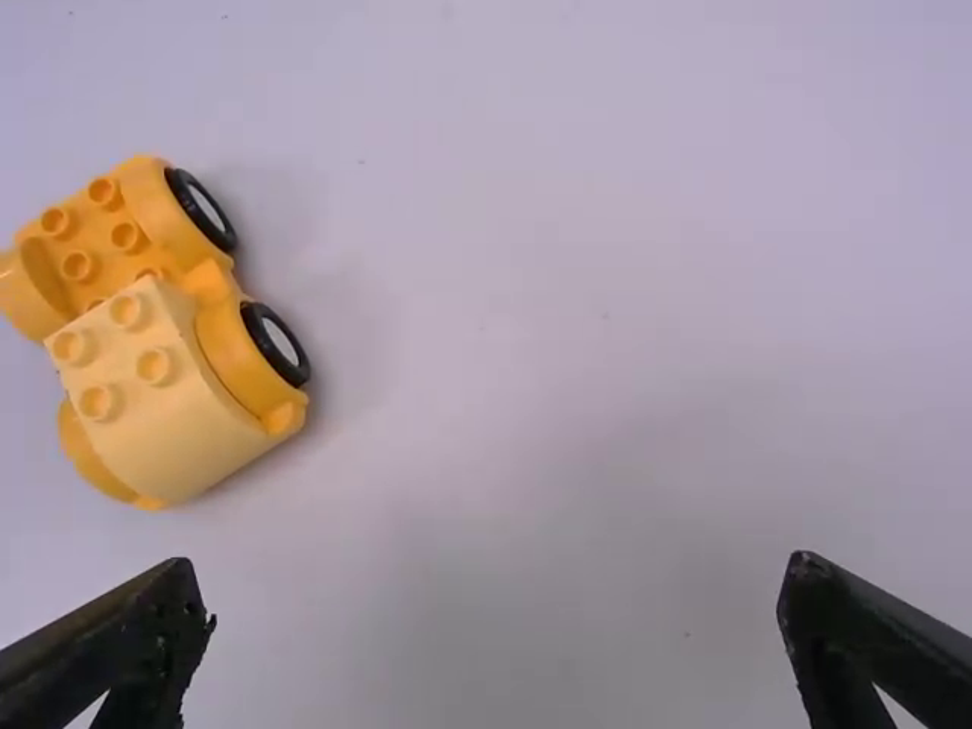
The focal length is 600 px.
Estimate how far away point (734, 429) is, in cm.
16.4
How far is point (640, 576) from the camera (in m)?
0.161
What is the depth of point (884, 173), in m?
0.171
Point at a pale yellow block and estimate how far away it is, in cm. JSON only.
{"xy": [160, 395], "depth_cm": 14.1}
